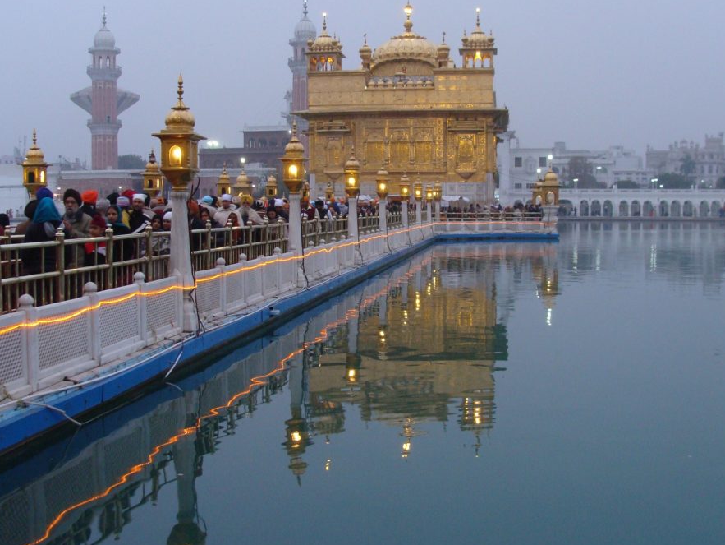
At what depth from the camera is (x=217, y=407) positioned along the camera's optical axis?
26.5 ft

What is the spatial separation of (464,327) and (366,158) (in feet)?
123

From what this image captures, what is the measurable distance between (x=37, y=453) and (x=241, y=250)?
23.8 feet

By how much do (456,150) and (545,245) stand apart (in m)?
13.8

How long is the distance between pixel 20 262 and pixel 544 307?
8948 millimetres

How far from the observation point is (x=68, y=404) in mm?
6996

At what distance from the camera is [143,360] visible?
27.7 feet

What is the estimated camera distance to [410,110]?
160 feet

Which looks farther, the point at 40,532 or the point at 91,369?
the point at 91,369

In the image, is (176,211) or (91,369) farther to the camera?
(176,211)

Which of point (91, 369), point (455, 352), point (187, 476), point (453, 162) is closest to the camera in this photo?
point (187, 476)

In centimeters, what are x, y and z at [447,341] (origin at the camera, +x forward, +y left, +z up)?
(1151, -106, -87)

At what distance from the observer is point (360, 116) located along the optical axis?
49.3 metres

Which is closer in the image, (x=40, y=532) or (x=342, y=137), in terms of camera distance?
(x=40, y=532)

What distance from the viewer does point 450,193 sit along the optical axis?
163 feet

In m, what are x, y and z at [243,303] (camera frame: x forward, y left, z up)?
(12.42, 1.62, -0.42)

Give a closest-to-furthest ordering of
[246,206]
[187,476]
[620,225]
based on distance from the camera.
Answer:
[187,476] < [246,206] < [620,225]

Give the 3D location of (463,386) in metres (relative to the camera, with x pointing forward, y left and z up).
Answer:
(8.81, -0.97, -1.10)

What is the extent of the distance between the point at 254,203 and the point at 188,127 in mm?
10690

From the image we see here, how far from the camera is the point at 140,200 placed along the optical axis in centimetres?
1233

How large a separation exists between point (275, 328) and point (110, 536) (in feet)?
25.6

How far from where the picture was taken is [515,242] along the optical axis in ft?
128

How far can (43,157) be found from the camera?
46.6 feet
